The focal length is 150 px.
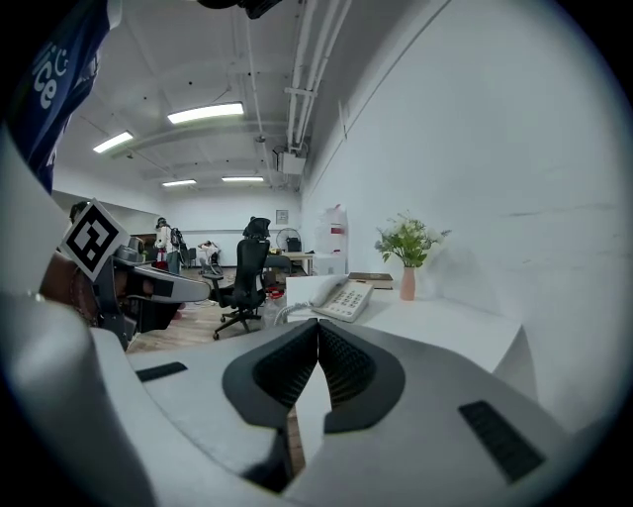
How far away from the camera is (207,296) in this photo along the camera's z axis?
0.166m

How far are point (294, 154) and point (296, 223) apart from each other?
9.116 feet

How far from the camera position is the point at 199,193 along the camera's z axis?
468.9 cm

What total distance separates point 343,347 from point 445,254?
644 millimetres

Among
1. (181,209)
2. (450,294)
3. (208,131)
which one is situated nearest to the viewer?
(450,294)

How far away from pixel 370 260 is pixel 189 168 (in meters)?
5.947

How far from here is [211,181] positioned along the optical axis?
446.6cm

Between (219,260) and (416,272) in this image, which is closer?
(416,272)

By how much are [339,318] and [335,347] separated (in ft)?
1.138

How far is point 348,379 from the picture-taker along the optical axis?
0.221ft

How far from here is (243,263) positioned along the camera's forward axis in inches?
51.07

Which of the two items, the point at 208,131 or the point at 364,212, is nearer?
the point at 364,212

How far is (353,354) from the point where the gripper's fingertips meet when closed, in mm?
47

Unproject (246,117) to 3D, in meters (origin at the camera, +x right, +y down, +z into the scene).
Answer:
(-1.414, -2.659, 2.316)

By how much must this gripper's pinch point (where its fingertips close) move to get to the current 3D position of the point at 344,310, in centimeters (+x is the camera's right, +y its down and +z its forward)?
(9.0, 12.9, 30.0)

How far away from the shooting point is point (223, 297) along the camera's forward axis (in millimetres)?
1327

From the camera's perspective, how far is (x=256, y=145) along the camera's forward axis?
10.818ft

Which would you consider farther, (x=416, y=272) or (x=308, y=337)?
(x=416, y=272)

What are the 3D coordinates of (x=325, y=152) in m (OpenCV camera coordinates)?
(0.162, -1.531, 2.191)

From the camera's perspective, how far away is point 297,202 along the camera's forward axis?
17.879ft

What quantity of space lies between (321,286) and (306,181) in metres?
4.171

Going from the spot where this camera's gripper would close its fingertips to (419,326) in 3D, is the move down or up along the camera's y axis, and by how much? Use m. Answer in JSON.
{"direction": "down", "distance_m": 0.164}

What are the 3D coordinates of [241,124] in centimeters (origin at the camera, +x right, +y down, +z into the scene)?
(-158.2, -262.8, 245.8)

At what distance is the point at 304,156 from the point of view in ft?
10.094

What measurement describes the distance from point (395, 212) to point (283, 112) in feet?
10.164

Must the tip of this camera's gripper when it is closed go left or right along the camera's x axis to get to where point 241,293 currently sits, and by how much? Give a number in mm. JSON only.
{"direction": "left", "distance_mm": 706}

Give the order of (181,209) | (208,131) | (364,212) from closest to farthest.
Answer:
(364,212)
(208,131)
(181,209)
